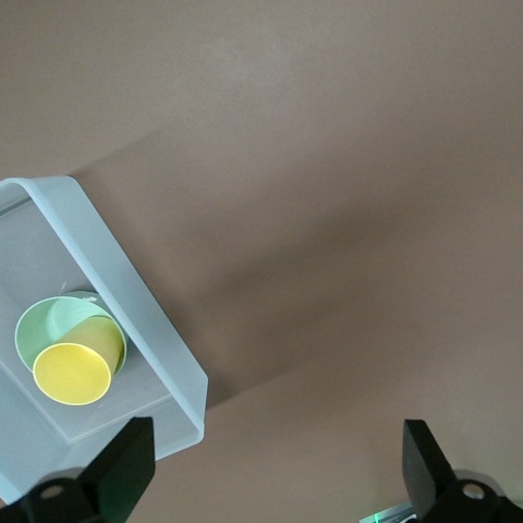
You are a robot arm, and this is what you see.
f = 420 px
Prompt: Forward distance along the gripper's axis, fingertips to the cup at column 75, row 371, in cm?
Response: The fingertips would draw even with the cup at column 75, row 371 after a forward move of 27.0 centimetres.

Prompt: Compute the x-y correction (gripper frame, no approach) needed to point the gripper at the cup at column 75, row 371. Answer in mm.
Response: The sideways and vertical offset from the gripper's axis to the cup at column 75, row 371 is 233 millimetres left and 72 millimetres down.

